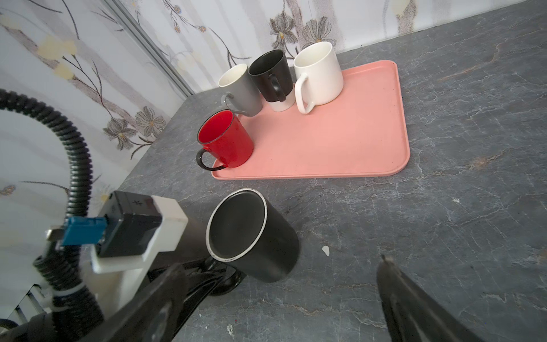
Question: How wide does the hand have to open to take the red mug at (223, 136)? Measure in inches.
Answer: 4.3

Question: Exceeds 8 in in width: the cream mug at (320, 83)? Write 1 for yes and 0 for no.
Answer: 0

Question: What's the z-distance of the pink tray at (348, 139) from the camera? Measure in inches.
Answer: 13.3

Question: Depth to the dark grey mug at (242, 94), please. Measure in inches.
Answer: 17.9

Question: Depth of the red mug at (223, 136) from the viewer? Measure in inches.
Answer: 14.1

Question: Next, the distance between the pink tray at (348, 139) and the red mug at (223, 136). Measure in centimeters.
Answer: 22.6

